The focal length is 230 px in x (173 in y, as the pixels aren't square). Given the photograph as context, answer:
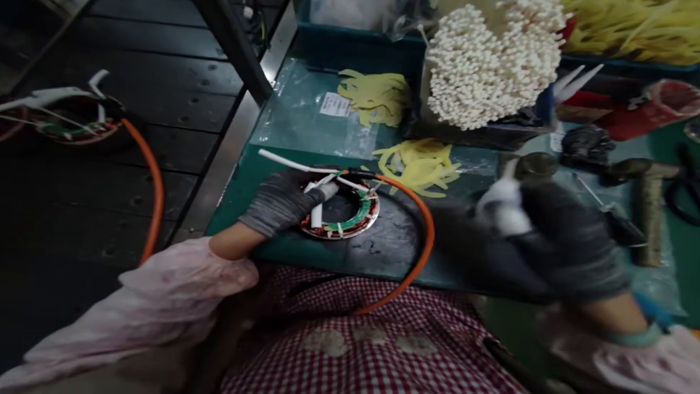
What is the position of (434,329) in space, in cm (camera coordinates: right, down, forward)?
(11.2, 23.1, 29.2)

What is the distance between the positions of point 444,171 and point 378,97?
20.0 cm

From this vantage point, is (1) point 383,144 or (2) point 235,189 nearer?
(2) point 235,189

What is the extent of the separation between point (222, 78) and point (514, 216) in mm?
535

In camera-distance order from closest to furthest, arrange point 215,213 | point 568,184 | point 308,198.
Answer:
1. point 308,198
2. point 215,213
3. point 568,184

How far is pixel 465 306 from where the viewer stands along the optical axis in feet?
1.419

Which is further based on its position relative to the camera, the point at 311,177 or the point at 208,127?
the point at 208,127

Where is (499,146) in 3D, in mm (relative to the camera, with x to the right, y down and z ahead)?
(241, -107, 383)

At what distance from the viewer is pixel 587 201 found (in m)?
0.364

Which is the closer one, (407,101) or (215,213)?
(215,213)

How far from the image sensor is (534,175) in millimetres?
359

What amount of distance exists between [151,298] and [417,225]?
331mm

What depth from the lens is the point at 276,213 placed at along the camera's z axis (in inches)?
9.59

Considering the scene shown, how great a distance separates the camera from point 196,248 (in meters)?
0.228

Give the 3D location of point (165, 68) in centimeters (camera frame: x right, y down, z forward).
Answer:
(-34.8, -32.0, 43.3)

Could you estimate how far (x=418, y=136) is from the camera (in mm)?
378

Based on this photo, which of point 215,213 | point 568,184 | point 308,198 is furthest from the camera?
point 568,184

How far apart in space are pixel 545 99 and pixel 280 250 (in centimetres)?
48.9

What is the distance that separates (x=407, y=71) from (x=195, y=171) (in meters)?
0.418

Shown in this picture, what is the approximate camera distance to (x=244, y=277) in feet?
0.840

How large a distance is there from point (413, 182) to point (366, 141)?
118 mm

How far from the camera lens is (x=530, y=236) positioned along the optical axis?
0.631ft

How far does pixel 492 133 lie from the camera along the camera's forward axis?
1.161ft
